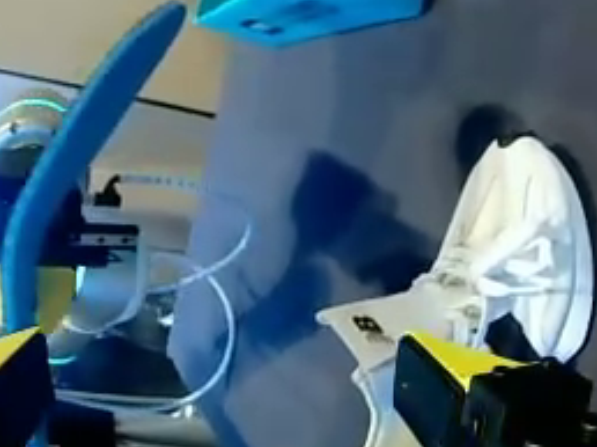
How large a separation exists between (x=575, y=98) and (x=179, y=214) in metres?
1.940

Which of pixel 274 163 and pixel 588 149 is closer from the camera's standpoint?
pixel 588 149

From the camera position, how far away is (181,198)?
2.078 metres

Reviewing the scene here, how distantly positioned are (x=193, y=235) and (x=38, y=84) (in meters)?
1.067

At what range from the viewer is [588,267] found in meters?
0.275

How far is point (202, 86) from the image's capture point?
188.3cm

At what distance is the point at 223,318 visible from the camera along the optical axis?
2.621 ft

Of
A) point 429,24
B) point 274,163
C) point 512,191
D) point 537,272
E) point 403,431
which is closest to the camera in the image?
point 537,272

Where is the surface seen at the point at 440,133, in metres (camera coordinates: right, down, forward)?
(0.132, -0.079, 0.427)

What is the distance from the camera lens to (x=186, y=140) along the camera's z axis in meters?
1.944

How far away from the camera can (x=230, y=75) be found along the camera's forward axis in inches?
36.80

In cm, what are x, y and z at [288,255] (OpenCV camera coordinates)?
(-1.3, 4.3, 64.3)

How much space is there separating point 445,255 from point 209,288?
621 millimetres

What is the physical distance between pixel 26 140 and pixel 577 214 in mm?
387

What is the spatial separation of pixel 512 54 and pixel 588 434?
0.364m

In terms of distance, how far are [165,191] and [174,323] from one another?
1122 mm

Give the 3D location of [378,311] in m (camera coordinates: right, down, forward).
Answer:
(0.044, 0.048, 0.261)

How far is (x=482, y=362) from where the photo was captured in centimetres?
9.5

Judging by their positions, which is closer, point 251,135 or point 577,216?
point 577,216

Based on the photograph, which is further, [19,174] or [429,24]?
[429,24]

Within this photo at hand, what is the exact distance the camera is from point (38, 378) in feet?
0.336

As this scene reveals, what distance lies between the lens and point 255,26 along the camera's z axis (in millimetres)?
639

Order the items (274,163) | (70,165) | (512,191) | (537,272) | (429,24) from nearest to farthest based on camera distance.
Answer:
(70,165) < (537,272) < (512,191) < (429,24) < (274,163)
